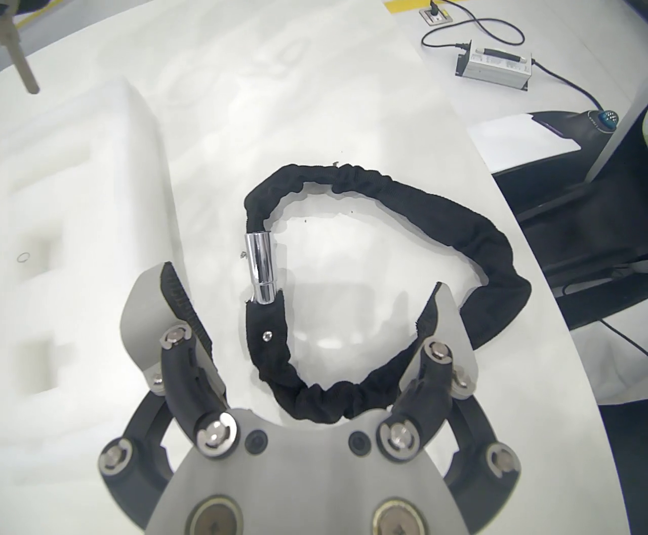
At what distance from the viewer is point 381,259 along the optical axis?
7.76 inches

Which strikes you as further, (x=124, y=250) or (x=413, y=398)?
(x=124, y=250)

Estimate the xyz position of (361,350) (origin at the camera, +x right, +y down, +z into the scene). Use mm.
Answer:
(39, 58, 181)

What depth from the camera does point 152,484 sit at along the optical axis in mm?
60

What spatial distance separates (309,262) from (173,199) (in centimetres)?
14.4

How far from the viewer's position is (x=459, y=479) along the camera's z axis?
0.064m

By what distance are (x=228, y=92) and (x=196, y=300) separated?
223mm

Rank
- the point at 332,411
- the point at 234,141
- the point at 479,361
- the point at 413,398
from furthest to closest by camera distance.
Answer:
the point at 234,141, the point at 479,361, the point at 332,411, the point at 413,398

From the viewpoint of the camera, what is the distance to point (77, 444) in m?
0.138

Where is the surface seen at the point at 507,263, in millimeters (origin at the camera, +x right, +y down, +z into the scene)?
(139, -6, 165)

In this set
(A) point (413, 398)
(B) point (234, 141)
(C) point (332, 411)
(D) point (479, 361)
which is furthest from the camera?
(B) point (234, 141)

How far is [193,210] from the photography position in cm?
22.0

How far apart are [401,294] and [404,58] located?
0.256 m

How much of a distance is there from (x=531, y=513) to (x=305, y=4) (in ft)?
1.792

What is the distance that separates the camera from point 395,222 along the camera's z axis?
0.204 metres

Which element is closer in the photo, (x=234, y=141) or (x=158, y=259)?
(x=158, y=259)

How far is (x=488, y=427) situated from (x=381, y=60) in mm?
329

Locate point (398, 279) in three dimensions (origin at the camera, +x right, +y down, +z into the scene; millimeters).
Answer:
(70, 6, 192)

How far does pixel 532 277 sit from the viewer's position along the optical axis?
186 mm

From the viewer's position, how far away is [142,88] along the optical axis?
26.6 cm

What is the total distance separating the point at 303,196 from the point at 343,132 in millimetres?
78

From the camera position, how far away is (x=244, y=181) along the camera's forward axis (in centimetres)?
22.4

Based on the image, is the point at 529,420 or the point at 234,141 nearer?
the point at 529,420
